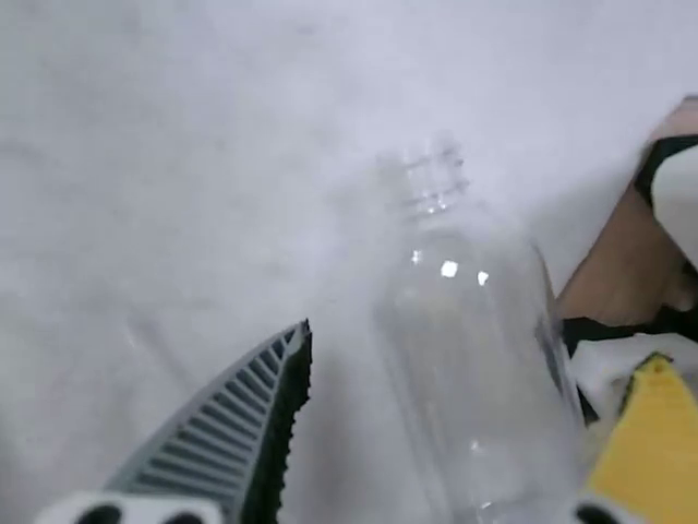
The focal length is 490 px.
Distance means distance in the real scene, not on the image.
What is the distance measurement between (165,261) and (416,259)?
0.072m

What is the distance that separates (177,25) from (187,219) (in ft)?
0.165

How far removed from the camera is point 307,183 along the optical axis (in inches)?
5.36

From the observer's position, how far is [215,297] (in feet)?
0.472

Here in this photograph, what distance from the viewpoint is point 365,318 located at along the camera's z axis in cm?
14.5

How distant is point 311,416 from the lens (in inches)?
6.00

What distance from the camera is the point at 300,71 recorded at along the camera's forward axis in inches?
5.11

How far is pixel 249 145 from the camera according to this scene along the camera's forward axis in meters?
0.134

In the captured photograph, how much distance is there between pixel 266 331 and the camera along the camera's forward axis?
0.146 m

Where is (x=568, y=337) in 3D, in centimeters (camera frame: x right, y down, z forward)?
(6.6, 2.3, 14.2)

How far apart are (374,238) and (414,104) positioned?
38 millimetres

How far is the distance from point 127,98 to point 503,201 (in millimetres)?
106

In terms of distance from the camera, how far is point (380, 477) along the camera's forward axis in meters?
0.158

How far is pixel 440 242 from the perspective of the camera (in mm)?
140

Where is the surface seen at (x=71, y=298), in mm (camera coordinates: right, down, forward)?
(-78, 12, 145)

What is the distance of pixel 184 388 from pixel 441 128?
0.107 m

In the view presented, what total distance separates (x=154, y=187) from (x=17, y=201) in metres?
0.039

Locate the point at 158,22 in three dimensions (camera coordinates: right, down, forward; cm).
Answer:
(-4.6, -6.1, 12.7)
